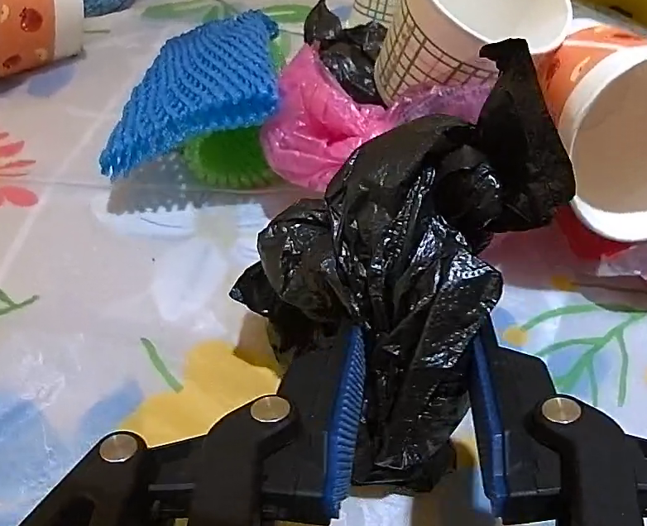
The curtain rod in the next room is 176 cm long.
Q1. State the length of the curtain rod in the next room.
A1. The curtain rod is 176 cm long.

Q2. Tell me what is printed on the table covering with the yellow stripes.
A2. The table covering doesn't have yellow stripes; it is printed with flowers and leaves.

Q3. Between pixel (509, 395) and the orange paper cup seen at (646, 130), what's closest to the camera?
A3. pixel (509, 395)

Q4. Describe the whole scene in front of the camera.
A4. A black gripper with blue pads is around a crumpled black plastic bag above a flower-patterned table covering. Behind it are blue and green mesh pieces, a crumpled pink plastic bag, another black bag and several patterned paper cups.

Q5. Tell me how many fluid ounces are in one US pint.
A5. 16 US fluid ounces

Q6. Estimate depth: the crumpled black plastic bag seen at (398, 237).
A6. 109 mm

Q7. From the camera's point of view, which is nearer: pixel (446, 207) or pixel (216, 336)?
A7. pixel (446, 207)

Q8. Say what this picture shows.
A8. The picture shows a two-jawed gripper at a crumpled plastic bag, with paper cups, foam-like netting and other bags on a table behind it.

